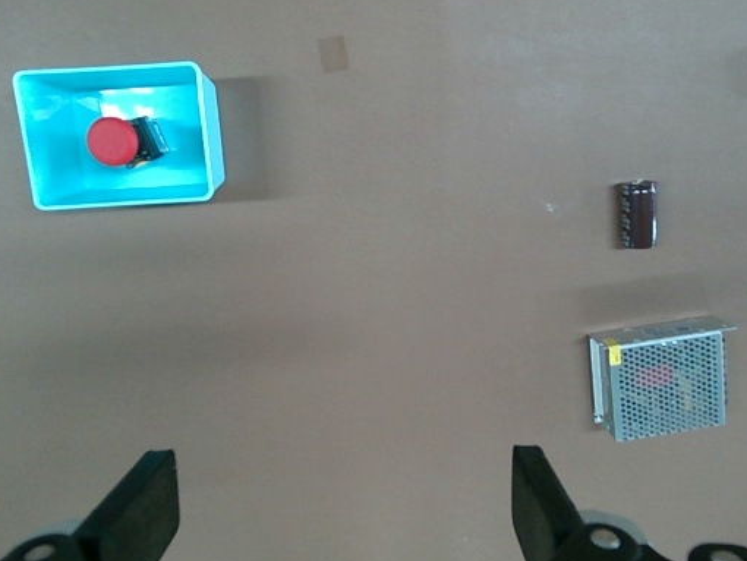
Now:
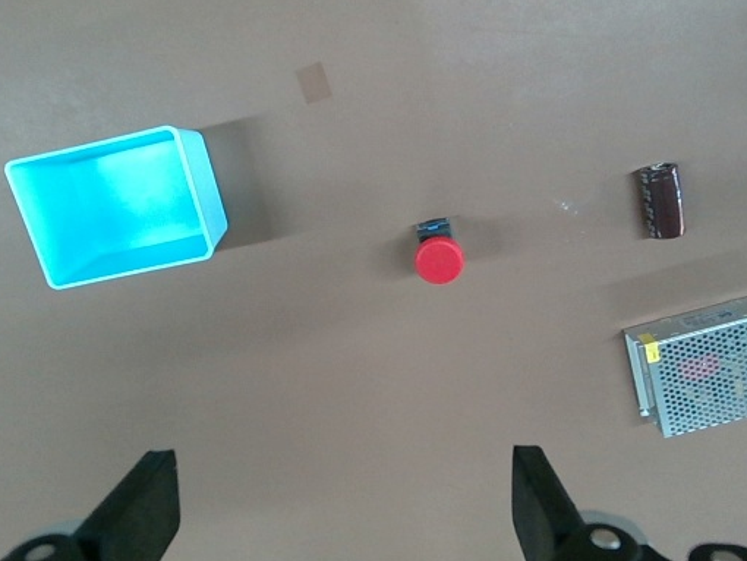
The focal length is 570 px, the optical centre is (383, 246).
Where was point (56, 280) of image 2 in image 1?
[43, 200]
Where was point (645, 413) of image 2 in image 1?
[598, 420]
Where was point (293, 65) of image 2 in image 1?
[317, 33]
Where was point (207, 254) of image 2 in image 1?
[207, 194]
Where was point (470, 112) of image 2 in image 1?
[476, 105]
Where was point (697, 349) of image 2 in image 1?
[656, 357]
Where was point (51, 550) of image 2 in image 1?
on the gripper
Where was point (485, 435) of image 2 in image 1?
[445, 426]
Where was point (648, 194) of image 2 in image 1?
[627, 205]
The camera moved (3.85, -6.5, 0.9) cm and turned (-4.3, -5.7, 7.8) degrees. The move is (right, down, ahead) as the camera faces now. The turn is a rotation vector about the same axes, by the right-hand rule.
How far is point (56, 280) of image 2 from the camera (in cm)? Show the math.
In image 1: (43, 200)
Lens distortion: small
Without the rotation = (43, 200) rotated by (4.3, 5.7, -7.8) degrees = (108, 201)
Shift in y = 201 - 280 = -79 px
Pixels from centre = 201 - 246 = -45 px
Depth = (focal length * move down - pixels from centre * move ahead) / shift = (570 * (-6.5) - (-45) * 0.9) / (-79) = (-3705 - (-40.5)) / (-79) = -3664.5 / (-79) = 46.4 cm
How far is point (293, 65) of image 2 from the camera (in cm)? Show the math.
In image 1: (317, 33)
Lens distortion: small
Without the rotation = (317, 33) rotated by (4.3, 5.7, -7.8) degrees = (341, -7)
Shift in y = -7 - 65 = -72 px
Pixels from centre = -7 - 246 = -253 px
Depth = (focal length * move down - pixels from centre * move ahead) / shift = (570 * (-6.5) - (-253) * 0.9) / (-72) = (-3705 - (-227.7)) / (-72) = -3477.3 / (-72) = 48.3 cm
